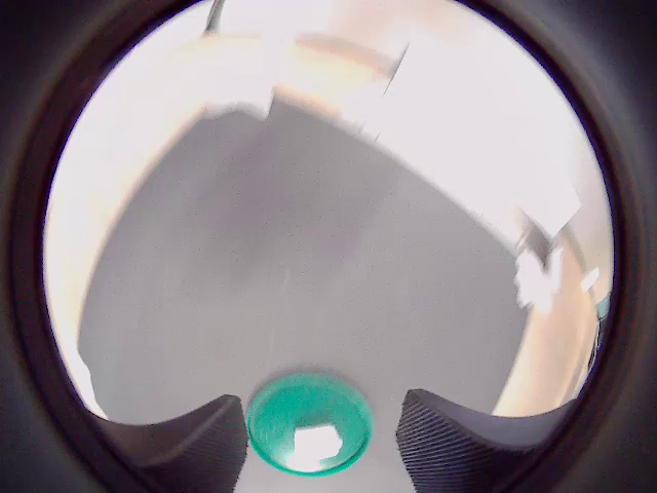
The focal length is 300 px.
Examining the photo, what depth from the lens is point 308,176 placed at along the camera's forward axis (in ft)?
0.739

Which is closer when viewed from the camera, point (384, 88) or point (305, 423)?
point (305, 423)

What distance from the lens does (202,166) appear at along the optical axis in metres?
0.212

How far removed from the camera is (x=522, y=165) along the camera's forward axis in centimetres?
25.4

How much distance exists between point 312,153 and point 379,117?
100 millimetres

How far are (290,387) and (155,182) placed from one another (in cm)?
20.3

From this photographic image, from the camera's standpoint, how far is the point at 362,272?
0.210 m

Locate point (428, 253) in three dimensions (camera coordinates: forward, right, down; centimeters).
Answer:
(22.5, 7.8, -0.1)

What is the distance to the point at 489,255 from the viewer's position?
0.781ft

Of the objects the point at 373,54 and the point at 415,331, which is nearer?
the point at 415,331

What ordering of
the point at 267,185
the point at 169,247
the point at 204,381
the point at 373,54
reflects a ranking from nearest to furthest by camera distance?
the point at 204,381 → the point at 169,247 → the point at 267,185 → the point at 373,54

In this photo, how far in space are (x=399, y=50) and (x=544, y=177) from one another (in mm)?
240

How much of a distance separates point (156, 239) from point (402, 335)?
203 millimetres

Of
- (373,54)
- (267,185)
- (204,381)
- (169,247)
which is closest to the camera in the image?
(204,381)

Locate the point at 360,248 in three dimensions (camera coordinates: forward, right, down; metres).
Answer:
(0.215, 0.021, -0.005)

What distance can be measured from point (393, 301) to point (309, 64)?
29.3 cm

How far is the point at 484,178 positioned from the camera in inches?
11.43

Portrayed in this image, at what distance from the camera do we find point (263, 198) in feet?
0.698

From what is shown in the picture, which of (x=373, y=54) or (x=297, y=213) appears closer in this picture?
(x=297, y=213)

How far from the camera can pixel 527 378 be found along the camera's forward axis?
204mm

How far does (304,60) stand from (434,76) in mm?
167

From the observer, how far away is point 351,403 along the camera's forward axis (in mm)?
174

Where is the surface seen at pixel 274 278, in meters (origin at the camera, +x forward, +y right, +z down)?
(0.197, -0.039, 0.016)
